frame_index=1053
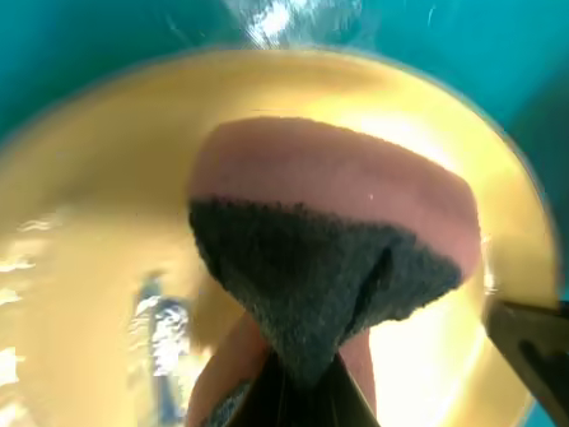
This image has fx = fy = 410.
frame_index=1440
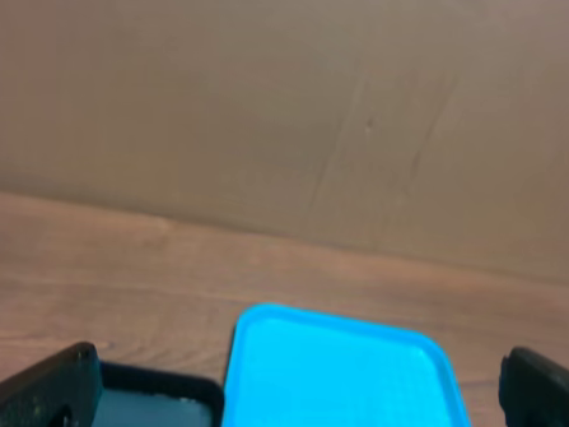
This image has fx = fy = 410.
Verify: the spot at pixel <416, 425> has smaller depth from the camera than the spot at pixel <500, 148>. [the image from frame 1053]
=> no
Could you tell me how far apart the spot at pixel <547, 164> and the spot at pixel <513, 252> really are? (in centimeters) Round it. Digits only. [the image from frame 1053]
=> 3
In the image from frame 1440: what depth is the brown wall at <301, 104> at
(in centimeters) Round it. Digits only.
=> 60
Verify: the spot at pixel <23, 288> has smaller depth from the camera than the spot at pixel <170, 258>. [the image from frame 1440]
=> yes
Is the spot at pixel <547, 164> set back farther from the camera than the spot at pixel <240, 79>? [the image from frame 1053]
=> yes
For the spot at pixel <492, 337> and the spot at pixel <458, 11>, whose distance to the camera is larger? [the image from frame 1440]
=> spot at pixel <492, 337>
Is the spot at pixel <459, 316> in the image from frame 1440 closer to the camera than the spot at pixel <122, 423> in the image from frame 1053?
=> no
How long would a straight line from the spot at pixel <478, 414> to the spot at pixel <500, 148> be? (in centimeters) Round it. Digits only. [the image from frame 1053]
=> 11
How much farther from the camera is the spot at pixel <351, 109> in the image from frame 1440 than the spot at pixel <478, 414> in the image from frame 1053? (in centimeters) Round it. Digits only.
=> 45
